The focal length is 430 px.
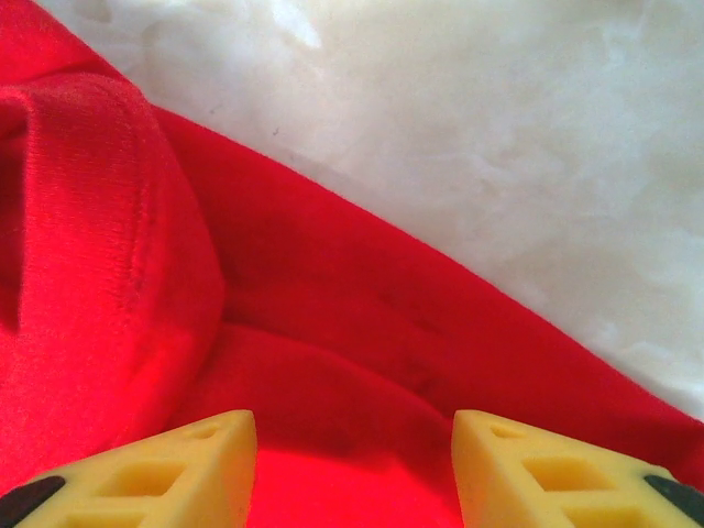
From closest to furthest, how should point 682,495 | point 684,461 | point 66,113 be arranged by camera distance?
point 682,495 < point 66,113 < point 684,461

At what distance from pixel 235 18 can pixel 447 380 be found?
12.1cm

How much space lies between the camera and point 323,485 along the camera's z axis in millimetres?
118

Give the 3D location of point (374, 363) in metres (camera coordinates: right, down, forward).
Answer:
(0.006, 0.026, 0.121)

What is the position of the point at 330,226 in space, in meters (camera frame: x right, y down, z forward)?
(-0.006, -0.012, 0.123)

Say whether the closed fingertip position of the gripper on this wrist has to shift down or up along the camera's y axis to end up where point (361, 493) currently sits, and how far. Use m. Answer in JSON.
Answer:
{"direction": "down", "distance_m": 0.026}

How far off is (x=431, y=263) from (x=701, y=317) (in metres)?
0.069

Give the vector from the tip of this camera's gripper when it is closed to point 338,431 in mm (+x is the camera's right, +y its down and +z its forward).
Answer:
(-4, 9, 23)

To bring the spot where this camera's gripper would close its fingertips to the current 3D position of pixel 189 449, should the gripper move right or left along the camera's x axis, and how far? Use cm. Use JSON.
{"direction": "left", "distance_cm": 2.8}

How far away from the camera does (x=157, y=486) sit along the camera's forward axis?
72 mm

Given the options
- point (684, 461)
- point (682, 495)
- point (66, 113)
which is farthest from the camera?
point (684, 461)

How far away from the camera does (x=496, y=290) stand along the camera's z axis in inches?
4.62

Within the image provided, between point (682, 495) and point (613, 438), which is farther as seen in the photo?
point (613, 438)

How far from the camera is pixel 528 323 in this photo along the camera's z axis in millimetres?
115

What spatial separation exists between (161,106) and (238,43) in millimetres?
31

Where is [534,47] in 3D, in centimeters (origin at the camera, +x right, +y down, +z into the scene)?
(4.7, -5.7, 11.1)

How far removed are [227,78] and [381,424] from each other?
110 mm

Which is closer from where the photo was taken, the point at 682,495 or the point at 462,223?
the point at 682,495

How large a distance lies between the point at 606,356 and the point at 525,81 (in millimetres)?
76

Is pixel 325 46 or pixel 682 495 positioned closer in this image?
pixel 682 495

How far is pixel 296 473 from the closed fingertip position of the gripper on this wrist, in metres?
0.036

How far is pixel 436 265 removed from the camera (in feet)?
0.391

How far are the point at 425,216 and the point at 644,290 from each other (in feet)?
0.196

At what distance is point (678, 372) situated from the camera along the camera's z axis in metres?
0.111

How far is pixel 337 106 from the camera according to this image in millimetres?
123

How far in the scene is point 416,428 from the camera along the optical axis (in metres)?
0.116

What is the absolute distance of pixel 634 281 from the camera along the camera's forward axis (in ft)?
0.366
